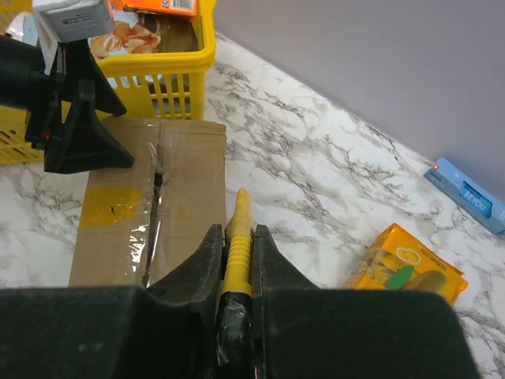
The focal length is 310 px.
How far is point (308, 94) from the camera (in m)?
0.668
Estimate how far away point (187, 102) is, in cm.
45.4
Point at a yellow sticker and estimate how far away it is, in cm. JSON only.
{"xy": [109, 205], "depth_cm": 33.9}
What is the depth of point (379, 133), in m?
0.635
